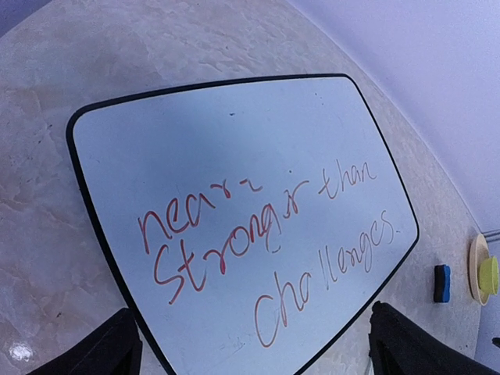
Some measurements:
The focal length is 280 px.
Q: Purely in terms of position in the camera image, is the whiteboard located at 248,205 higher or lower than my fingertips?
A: higher
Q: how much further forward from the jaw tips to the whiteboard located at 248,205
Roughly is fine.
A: 15 centimetres
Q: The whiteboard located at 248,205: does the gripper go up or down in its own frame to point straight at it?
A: down
